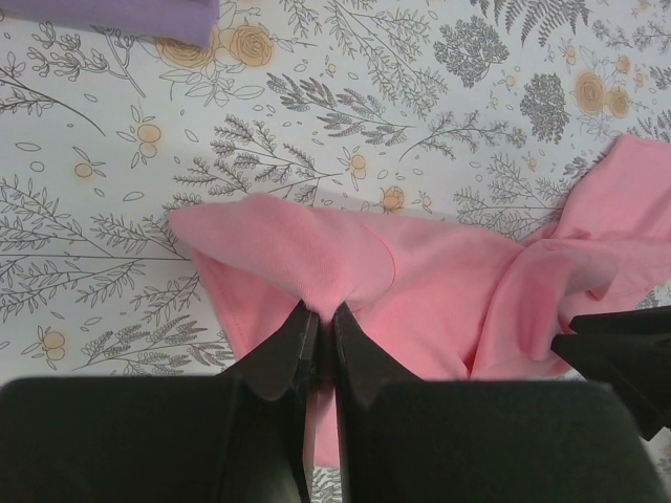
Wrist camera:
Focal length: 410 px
Taking depth into account, point (199, 212) and point (293, 33) are 141 millimeters apart.
A string stretched from point (562, 24) to point (384, 280) would measure 310 millimeters.
Taking depth into account, point (49, 90) and point (319, 293) are 204 millimeters apart.
